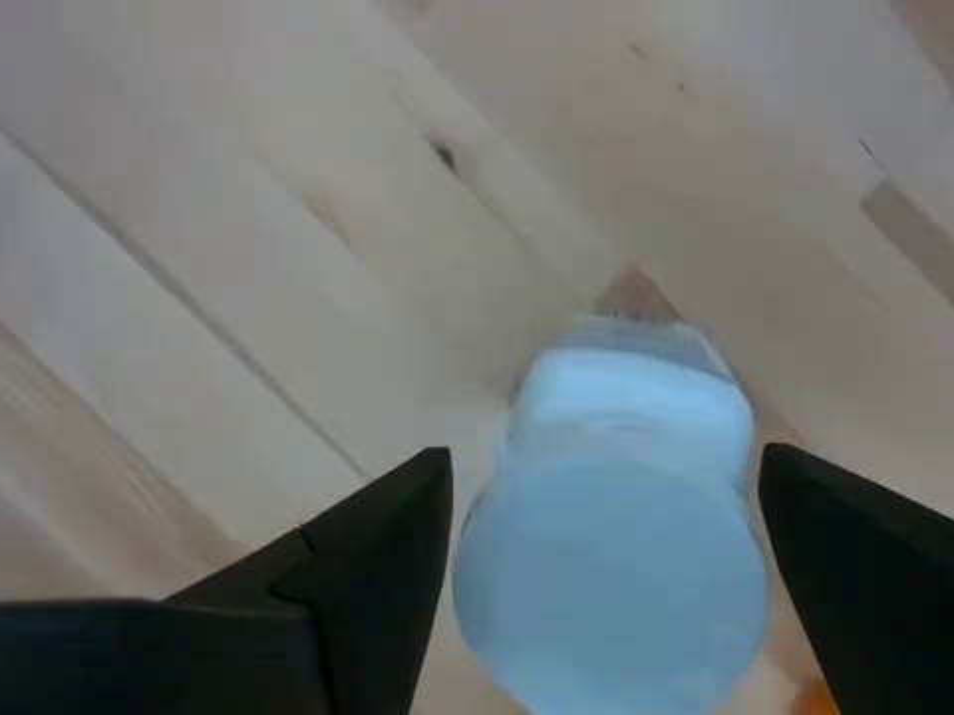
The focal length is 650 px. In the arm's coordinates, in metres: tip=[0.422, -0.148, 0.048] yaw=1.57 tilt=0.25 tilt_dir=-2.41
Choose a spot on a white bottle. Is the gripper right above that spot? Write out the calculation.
White bottle: pixel (609, 576)
Going straight down, the gripper lands at: (606, 476)
Offset right in the picture ≈ 0.003 m
Offset up in the picture ≈ 0.000 m
Picture right, in the arm's axes = (cos(yaw), sin(yaw)) = (cos(1.57), sin(1.57)) = (0.001, 1.000)
Picture up, in the arm's axes = (-sin(yaw), cos(yaw)) = (-1.000, 0.001)
Move = offset right · picture right + offset up · picture up = 0.003 · (0.001, 1.000) + 0.000 · (-1.000, 0.001) = (0.000, 0.003) m
Target = tip + move = (0.422, -0.148) + (0.000, 0.003) = (0.422, -0.145) m
Distance to move = √(0.000² + 0.003²) = 0.003 m
Lined up (within 0.02 m)? 0.003 < 0.02, so yes
